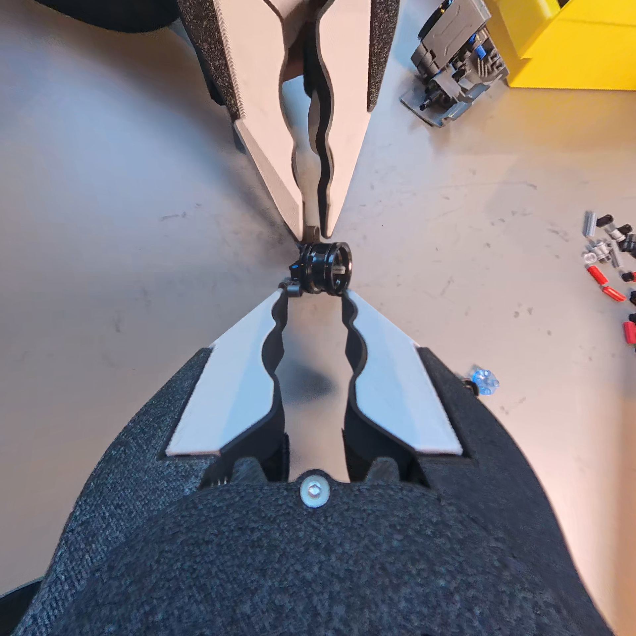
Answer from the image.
Input: How far back from the lens is the yellow box at (x=567, y=44) (inches)? Reply in plain English.
Output: Around 8.1 inches.
Input: Please report the distance between the lens and the grey brick model at (x=454, y=62). Answer in inches. Reply in plain English.
Output: Its depth is about 8.5 inches.
Input: Compared with the spot at (x=594, y=345), is the assembly at (x=323, y=268) closer to the camera?
Output: Yes
Input: Farther one, the spot at (x=533, y=532) or the spot at (x=306, y=251)? Reply in plain English.
Output: The farther one is the spot at (x=306, y=251).
